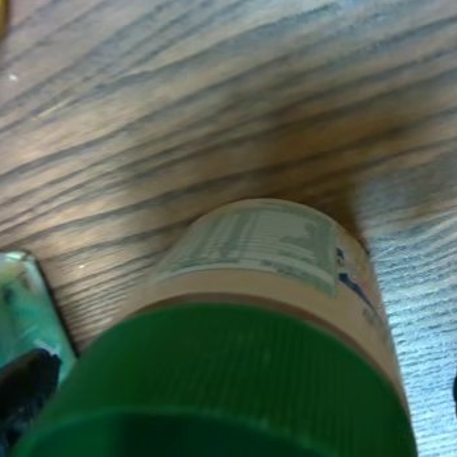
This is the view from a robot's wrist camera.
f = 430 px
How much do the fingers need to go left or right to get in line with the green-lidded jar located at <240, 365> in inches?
To be in line with the green-lidded jar located at <240, 365>, the fingertips should slide 0.1 in left.
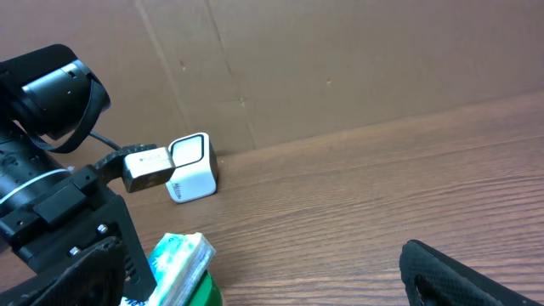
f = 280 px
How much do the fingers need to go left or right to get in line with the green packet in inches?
To be in line with the green packet, the fingertips should slide 2.9 in left.
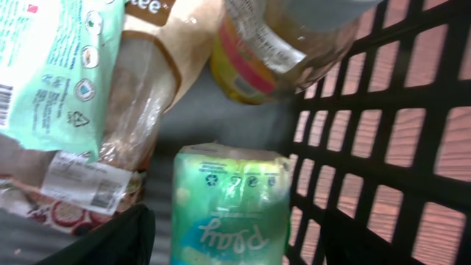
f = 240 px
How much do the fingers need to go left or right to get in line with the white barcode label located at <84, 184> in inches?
To be in line with the white barcode label located at <84, 184>, the fingertips should slide 4.0 in left.
